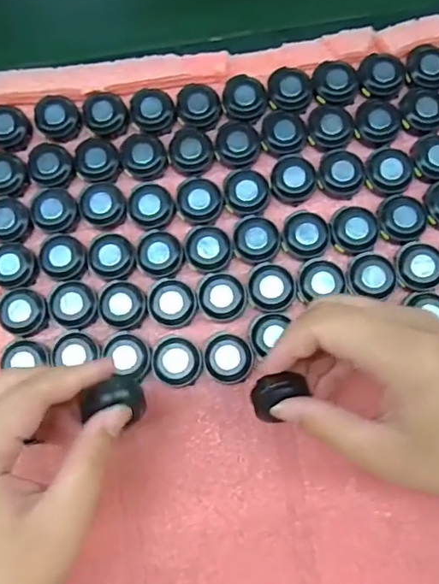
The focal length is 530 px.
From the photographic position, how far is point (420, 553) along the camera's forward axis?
291 mm

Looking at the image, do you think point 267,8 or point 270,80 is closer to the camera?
point 270,80

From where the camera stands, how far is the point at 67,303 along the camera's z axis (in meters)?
0.320

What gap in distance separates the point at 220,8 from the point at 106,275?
3.364 ft

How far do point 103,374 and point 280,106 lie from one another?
0.687 ft

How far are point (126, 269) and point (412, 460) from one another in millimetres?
196

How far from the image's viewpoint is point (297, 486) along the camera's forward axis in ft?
0.990

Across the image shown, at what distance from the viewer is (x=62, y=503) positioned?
21.5 cm

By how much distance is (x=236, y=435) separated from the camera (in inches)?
12.23

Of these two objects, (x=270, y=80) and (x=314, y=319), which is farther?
(x=270, y=80)

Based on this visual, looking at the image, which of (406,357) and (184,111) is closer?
(406,357)

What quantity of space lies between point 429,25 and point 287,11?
34.74 inches

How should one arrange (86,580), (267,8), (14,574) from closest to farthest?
1. (14,574)
2. (86,580)
3. (267,8)

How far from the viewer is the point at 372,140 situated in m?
0.338

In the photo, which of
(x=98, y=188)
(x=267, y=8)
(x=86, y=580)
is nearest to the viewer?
(x=86, y=580)

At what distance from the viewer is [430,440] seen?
0.211 metres

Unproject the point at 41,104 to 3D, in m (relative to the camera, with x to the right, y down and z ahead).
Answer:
(-0.119, -0.125, 0.352)

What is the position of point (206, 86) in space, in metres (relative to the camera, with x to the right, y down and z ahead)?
(-0.008, -0.135, 0.346)

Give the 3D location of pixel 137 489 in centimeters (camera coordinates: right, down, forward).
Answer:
(-4.8, 11.5, 30.5)

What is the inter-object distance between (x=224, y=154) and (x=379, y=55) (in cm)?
12.4

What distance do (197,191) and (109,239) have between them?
0.063m

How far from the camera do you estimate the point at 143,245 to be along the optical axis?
32.9 cm

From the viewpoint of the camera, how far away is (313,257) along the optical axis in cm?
32.4
